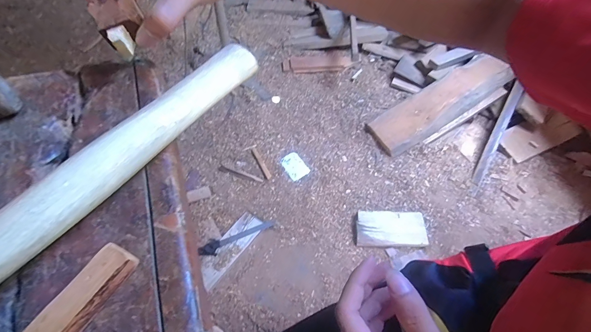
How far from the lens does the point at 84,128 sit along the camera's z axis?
234 mm

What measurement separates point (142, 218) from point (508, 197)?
4.994ft

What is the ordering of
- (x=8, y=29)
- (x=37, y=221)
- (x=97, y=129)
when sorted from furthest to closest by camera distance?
1. (x=8, y=29)
2. (x=97, y=129)
3. (x=37, y=221)

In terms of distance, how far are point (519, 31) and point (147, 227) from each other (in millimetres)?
309

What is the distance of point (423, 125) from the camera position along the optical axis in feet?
4.417

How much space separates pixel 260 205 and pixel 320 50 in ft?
3.299

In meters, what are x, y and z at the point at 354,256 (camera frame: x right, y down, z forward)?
(0.217, 0.334, 1.110)

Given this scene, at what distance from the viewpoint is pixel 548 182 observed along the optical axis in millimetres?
1374

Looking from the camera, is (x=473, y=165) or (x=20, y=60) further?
(x=20, y=60)

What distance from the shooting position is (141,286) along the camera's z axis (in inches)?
6.91

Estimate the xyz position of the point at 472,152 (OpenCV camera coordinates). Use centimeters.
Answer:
(81.3, -6.3, 138.1)

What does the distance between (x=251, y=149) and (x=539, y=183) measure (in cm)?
131.2

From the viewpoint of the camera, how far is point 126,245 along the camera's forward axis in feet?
0.616

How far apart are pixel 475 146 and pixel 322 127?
0.717m

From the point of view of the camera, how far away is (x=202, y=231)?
108.7 cm

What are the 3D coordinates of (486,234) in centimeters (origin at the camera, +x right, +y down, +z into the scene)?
(76.5, 27.5, 120.5)

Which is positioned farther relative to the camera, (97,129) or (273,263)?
(273,263)

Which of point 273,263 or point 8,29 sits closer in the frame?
point 273,263

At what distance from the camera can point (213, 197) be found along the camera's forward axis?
119.8 cm

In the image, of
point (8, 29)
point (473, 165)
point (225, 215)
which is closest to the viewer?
point (225, 215)

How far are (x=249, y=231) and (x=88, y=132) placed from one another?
0.918 metres

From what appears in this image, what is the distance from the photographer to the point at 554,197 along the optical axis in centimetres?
134.8

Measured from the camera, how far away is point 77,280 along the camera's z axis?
16.0cm
